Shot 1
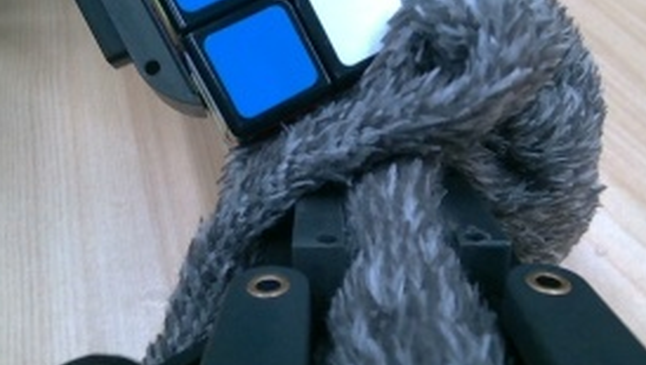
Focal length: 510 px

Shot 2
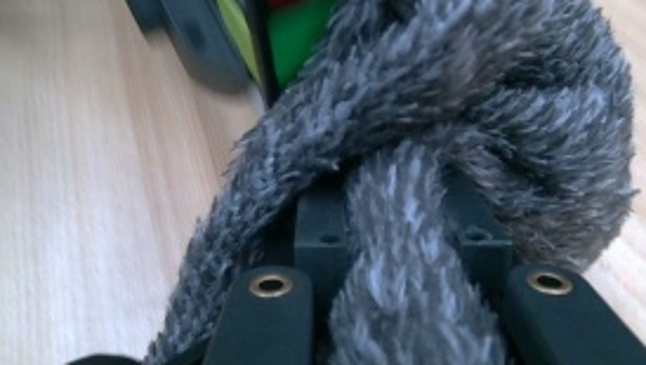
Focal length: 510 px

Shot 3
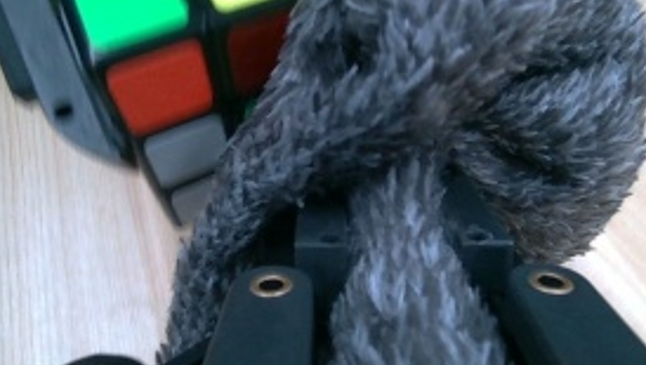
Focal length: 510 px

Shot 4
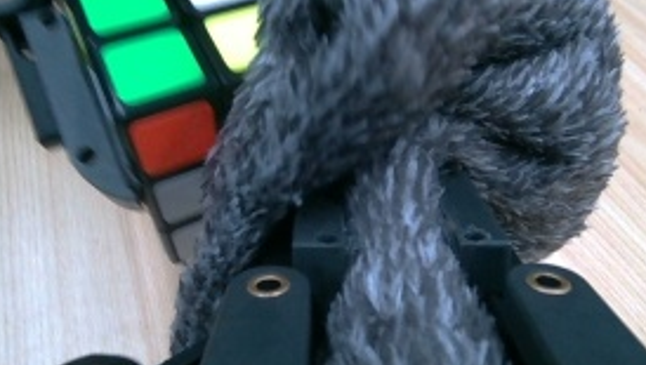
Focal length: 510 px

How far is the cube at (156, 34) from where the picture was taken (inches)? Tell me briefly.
3.7 inches or so.
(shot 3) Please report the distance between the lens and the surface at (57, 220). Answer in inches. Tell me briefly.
7.8 inches, roughly.
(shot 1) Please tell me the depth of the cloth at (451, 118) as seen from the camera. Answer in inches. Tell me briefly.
Close to 3.3 inches.
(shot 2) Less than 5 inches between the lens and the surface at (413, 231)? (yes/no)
yes
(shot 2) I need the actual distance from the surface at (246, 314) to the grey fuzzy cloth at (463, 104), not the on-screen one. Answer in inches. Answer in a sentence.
It's about 2.0 inches.
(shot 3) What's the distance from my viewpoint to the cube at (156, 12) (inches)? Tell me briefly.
Somewhere near 3.0 inches.
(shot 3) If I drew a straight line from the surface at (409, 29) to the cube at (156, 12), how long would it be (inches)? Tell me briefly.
About 1.5 inches, straight-line.
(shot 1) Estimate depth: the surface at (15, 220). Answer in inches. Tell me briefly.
Depth: 7.8 inches.
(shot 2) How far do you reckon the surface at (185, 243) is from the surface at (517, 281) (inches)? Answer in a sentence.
My estimate is 5.6 inches.
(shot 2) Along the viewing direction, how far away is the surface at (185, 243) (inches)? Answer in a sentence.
It's 7.4 inches away.
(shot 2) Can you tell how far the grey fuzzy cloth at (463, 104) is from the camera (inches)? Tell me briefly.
Maybe 3.5 inches.
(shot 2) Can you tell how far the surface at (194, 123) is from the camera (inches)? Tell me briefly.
Maybe 8.7 inches.
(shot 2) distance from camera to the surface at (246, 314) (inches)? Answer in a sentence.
The depth is 2.5 inches.
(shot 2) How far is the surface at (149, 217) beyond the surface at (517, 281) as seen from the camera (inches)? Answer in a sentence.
Depth difference is 4.9 inches.
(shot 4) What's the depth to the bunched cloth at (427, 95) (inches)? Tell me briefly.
Somewhere near 2.8 inches.
